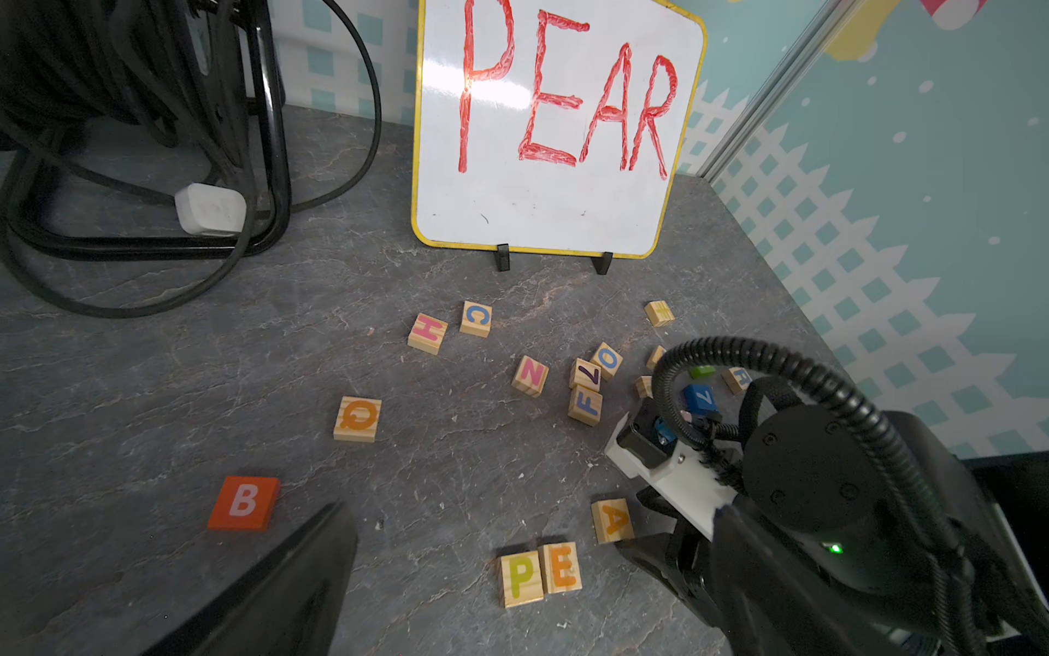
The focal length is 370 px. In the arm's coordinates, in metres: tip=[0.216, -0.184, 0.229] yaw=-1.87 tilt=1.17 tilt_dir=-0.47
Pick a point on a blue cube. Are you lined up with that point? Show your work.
Blue cube: at (697, 394)
Going straight down, the gripper lands at: (418, 590)
Gap right in the picture ~ 0.288 m
Gap up in the picture ~ 0.182 m
Picture right, in the arm's axes = (cos(yaw), sin(yaw)) = (cos(-1.87), sin(-1.87)) = (-0.295, -0.956)
Picture up, in the arm's axes = (-sin(yaw), cos(yaw)) = (0.956, -0.295)
Move = gap right * picture right + gap up * picture up = 0.288 * (-0.295, -0.956) + 0.182 * (0.956, -0.295) = (0.089, -0.329) m
Goal = tip + move = (0.216, -0.184) + (0.089, -0.329) = (0.305, -0.513) m
Distance to move = sqrt(0.089**2 + (-0.329)**2) = 0.341 m
Lined up (within 0.02 m)? 0.341 >= 0.02, so no
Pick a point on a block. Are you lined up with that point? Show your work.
Block: at (246, 502)
Going straight down, the gripper lands at: (418, 590)
Gap right in the picture ~ -0.121 m
Gap up in the picture ~ 0.042 m
Picture right, in the arm's axes = (cos(yaw), sin(yaw)) = (cos(-1.87), sin(-1.87)) = (-0.295, -0.956)
Picture up, in the arm's axes = (-sin(yaw), cos(yaw)) = (0.956, -0.295)
Move = gap right * picture right + gap up * picture up = -0.121 * (-0.295, -0.956) + 0.042 * (0.956, -0.295) = (0.076, 0.103) m
Goal = tip + move = (0.216, -0.184) + (0.076, 0.103) = (0.292, -0.081) m
Distance to move = sqrt(0.076**2 + 0.103**2) = 0.128 m
Lined up (within 0.02 m)? 0.128 >= 0.02, so no
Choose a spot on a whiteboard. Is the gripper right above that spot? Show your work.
Whiteboard: at (537, 203)
Going straight down, the gripper lands at: (418, 590)
Gap right in the picture ~ 0.066 m
Gap up in the picture ~ 0.352 m
Picture right, in the arm's axes = (cos(yaw), sin(yaw)) = (cos(-1.87), sin(-1.87)) = (-0.295, -0.956)
Picture up, in the arm's axes = (-sin(yaw), cos(yaw)) = (0.956, -0.295)
Move = gap right * picture right + gap up * picture up = 0.066 * (-0.295, -0.956) + 0.352 * (0.956, -0.295) = (0.317, -0.167) m
Goal = tip + move = (0.216, -0.184) + (0.317, -0.167) = (0.533, -0.351) m
Distance to move = sqrt(0.317**2 + (-0.167)**2) = 0.358 m
Lined up (within 0.02 m)? 0.358 >= 0.02, so no
